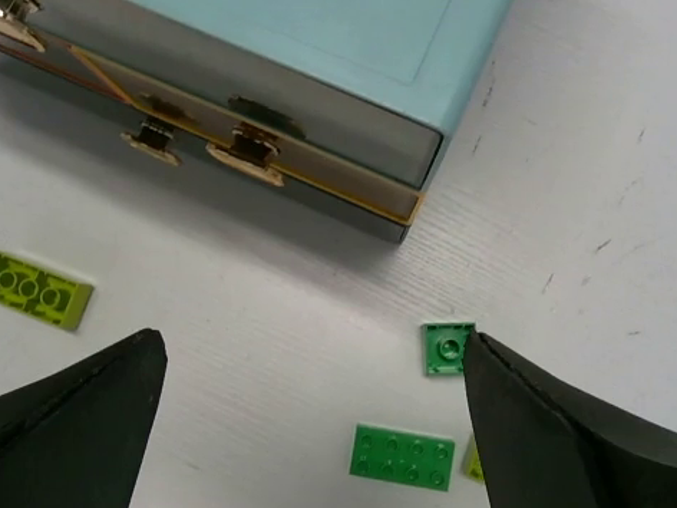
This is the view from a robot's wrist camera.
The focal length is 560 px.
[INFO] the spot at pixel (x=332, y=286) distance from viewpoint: 37.6cm
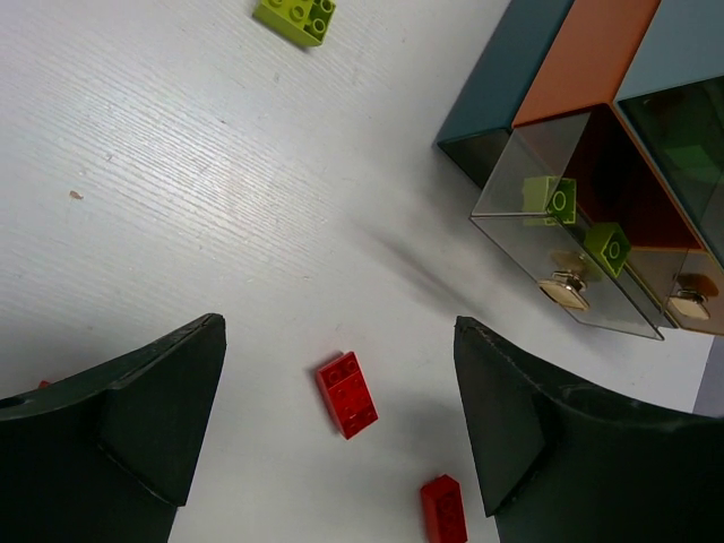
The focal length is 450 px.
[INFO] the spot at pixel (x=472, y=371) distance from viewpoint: 12.7cm
